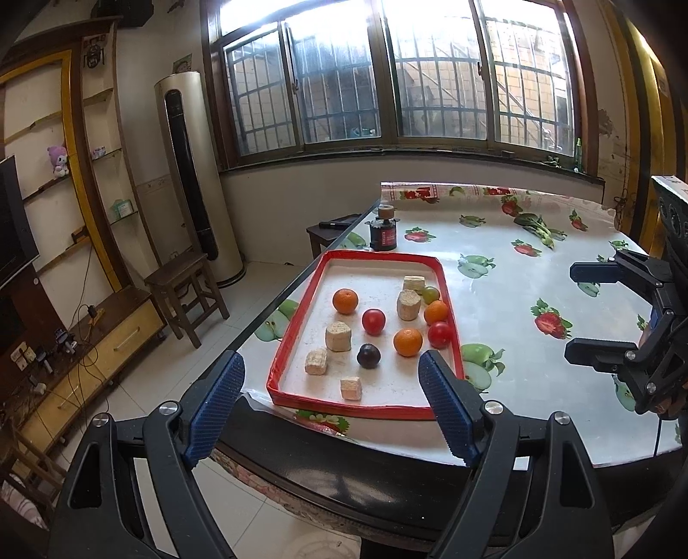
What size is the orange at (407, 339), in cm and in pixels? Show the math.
Physical size ≈ 3.4 cm
Edge pixels: (407, 328), (407, 357)
Apparent size = 357 − 328 = 29 px
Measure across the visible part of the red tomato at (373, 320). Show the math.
Physical size ≈ 3.4 cm
Edge pixels: (373, 308), (373, 335)
Apparent size = 335 − 308 = 27 px
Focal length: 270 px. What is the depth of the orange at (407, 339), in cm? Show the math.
Distance = focal length × physical size ÷ apparent size = 270 × 3.4 ÷ 29 = 31.7 cm
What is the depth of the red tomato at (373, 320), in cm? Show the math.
Distance = focal length × physical size ÷ apparent size = 270 × 3.4 ÷ 27 = 34.0 cm
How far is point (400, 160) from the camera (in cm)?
141.0
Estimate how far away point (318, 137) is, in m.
1.74
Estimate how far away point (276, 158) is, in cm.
182.3
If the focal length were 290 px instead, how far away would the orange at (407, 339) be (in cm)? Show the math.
Distance = focal length × physical size ÷ apparent size = 290 × 3.4 ÷ 29 = 34.0 cm
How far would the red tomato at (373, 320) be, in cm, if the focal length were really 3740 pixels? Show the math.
Distance = focal length × physical size ÷ apparent size = 3740 × 3.4 ÷ 27 = 471.0 cm
